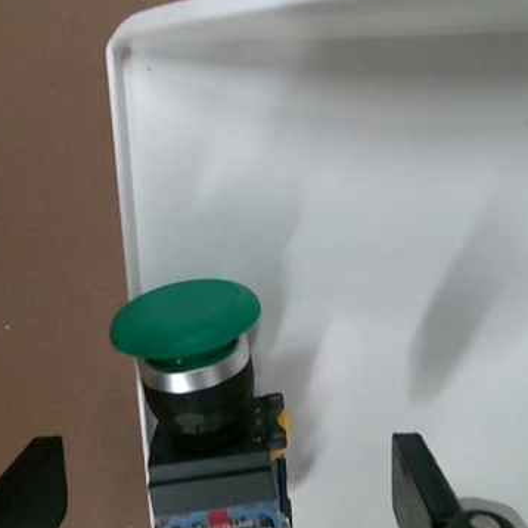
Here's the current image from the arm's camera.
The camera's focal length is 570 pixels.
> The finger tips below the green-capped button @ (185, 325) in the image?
yes
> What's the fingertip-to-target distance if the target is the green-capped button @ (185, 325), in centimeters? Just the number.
5
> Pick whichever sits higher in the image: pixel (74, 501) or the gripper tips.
the gripper tips
